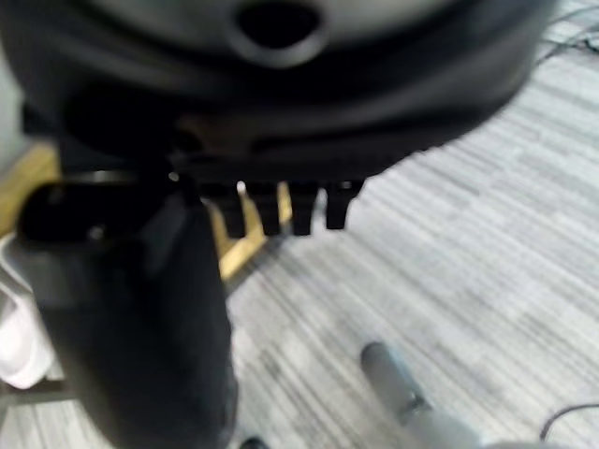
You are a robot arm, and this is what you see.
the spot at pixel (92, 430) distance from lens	59.4 centimeters
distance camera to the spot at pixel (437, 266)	52.3 centimeters
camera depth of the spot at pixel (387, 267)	54.6 centimeters
